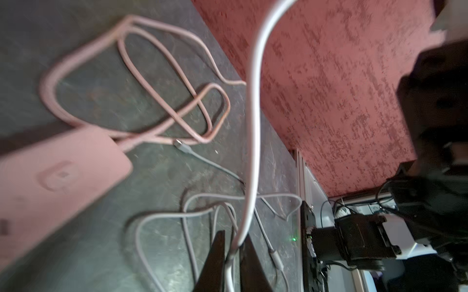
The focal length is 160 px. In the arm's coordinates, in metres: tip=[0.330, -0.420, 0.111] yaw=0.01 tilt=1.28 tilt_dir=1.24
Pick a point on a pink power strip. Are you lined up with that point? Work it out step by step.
Pink power strip: at (56, 175)
Going straight down, the gripper lands at: (152, 252)
Gap right in the image ≈ -0.084 m
Gap up in the image ≈ 0.029 m
Image right, in the arm's axes = (cos(yaw), sin(yaw)) = (cos(0.01), sin(0.01)) = (1.000, 0.010)
Image up, in the arm's axes = (-sin(yaw), cos(yaw)) = (-0.010, 1.000)
Move = gap right * image right + gap up * image up = -0.084 * (1.000, 0.010) + 0.029 * (-0.010, 1.000) = (-0.084, 0.028) m
Goal = tip + move = (0.330, -0.420) + (-0.084, 0.028) = (0.246, -0.392) m
Length of the move = sqrt((-0.084)^2 + 0.028^2) = 0.089 m
Lined up (within 0.02 m)? 0.089 >= 0.02, so no
